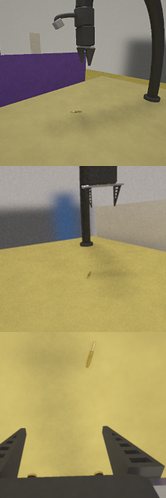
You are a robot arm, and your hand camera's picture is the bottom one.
The estimated depth of pixel (x=128, y=350) from the camera is 0.343 m.
Of the two, the plug near (x=90, y=356) and pixel (x=81, y=460), the farther is pixel (x=81, y=460).
The z-distance from the camera to pixel (x=96, y=447) is 0.484 m.
